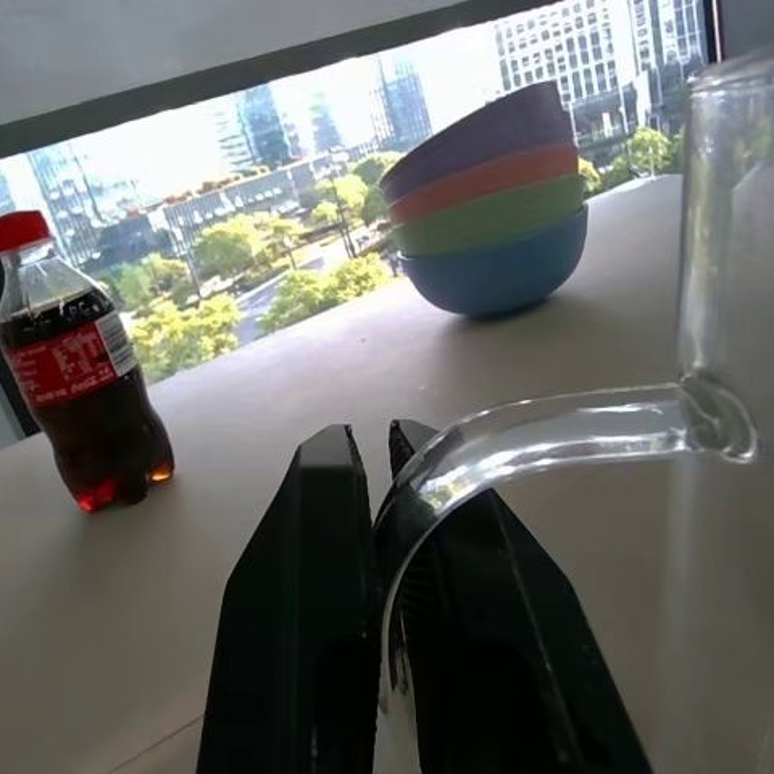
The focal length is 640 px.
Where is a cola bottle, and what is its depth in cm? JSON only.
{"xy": [63, 339], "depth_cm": 29.4}
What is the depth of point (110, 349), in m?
0.304
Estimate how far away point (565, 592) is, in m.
0.065
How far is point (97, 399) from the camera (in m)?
0.304
